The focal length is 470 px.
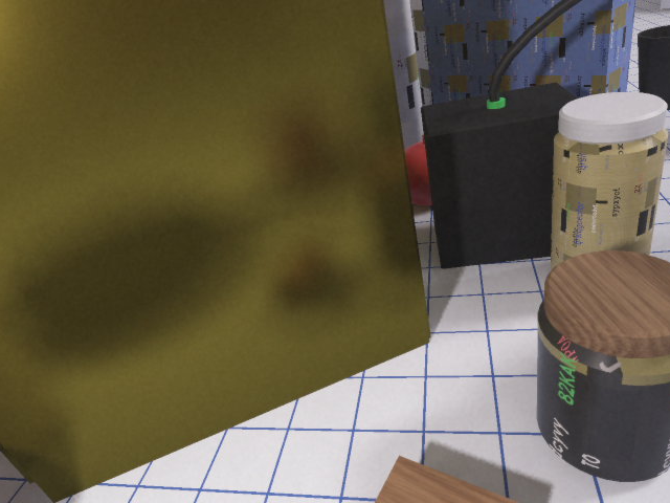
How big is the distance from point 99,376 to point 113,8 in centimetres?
19.0

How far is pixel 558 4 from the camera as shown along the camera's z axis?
324 millimetres

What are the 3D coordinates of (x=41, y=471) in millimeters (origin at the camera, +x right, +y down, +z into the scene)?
(-174, 130, 282)

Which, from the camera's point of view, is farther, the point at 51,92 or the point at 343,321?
the point at 343,321

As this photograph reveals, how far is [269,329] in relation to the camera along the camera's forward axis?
0.292 m

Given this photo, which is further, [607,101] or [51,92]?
[607,101]

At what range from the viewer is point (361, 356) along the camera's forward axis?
1.073 ft

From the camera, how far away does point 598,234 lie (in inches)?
12.26

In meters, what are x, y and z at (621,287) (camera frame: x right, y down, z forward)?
(0.127, 0.016, 0.207)

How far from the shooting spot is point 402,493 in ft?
0.729

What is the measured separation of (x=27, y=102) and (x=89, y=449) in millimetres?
202

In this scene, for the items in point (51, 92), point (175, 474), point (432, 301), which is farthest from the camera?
point (432, 301)

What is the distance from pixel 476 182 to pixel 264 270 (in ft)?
0.632

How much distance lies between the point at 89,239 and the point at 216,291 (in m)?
0.070

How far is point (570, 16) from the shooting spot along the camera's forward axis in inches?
17.57

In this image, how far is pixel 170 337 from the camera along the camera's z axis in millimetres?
272

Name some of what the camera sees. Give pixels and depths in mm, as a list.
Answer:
- jar [607, 174]: 289 mm

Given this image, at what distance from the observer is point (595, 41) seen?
1.445 feet
